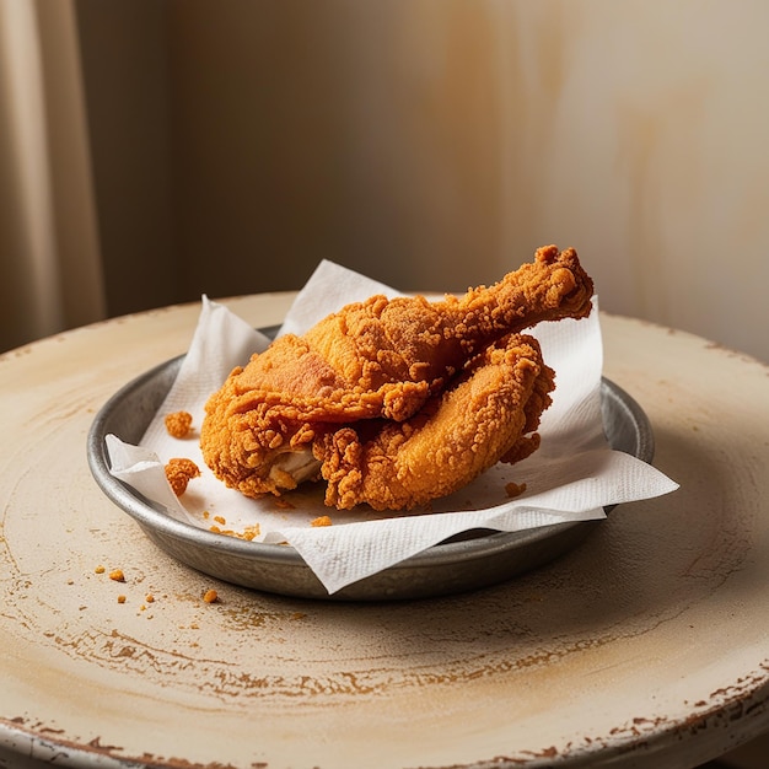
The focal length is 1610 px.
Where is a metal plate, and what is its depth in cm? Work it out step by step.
Pixel: (289, 568)
Endpoints: (102, 489), (589, 528)
Span in pixels = sqrt((589 - 102)**2 + (528 - 489)**2) = 489 px
Actual span ~ 17.3 cm
Depth = focal length * actual span / span in pixels = 1610 * 17.3 / 489 = 57.0 cm
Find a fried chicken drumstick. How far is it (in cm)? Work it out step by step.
Pixel: (396, 393)
Endpoints: (208, 463), (587, 312)
Span in pixels = sqrt((587 - 208)**2 + (463 - 312)**2) = 408 px
Actual span ~ 15.8 cm
Depth = focal length * actual span / span in pixels = 1610 * 15.8 / 408 = 62.3 cm
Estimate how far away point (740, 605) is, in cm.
57.4
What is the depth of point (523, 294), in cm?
62.8
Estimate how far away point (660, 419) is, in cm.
73.0
